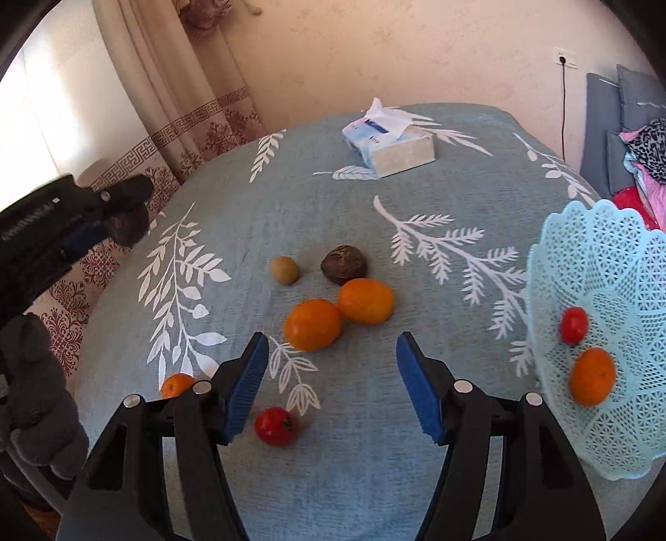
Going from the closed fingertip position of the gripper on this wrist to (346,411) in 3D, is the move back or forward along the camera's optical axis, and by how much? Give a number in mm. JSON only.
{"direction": "forward", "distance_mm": 28}

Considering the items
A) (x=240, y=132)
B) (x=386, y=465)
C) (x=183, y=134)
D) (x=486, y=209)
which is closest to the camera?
(x=386, y=465)

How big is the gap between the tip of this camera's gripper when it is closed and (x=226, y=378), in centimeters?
6.2

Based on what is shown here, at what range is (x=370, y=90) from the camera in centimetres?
85.6

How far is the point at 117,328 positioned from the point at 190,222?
8.72 inches

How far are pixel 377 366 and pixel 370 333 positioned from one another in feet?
0.092

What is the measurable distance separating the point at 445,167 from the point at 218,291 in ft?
1.060

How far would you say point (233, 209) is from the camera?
0.376 m

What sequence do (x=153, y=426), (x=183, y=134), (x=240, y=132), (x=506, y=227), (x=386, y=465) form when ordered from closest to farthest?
(x=153, y=426)
(x=386, y=465)
(x=506, y=227)
(x=183, y=134)
(x=240, y=132)

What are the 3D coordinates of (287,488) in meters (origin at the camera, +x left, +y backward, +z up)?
(0.029, -0.125, -0.144)

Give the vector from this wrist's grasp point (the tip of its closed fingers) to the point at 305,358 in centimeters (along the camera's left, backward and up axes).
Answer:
(2.1, -6.4, -3.0)

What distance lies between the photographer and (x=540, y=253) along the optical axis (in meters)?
0.131

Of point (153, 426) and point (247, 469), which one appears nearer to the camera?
point (153, 426)

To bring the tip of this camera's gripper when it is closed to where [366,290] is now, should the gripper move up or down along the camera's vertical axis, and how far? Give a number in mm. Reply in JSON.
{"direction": "up", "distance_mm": 24}

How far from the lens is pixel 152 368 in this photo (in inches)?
8.81

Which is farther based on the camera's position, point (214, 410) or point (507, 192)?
point (507, 192)

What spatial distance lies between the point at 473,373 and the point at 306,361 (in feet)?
0.408

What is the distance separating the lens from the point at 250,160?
47.8 centimetres

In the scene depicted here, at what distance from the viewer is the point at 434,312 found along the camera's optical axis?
0.605 feet

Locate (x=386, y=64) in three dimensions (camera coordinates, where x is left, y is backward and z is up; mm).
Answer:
(-228, -756, 839)

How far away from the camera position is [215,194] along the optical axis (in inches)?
17.34

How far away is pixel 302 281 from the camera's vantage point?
0.805 feet

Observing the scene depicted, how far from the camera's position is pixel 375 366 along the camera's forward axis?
0.567 feet

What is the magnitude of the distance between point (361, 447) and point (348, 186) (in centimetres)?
29.1

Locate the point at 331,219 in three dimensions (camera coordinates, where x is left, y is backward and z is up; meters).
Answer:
(-0.002, -0.291, 0.062)

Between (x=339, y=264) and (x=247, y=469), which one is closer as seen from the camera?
(x=247, y=469)

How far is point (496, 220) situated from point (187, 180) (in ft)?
2.143
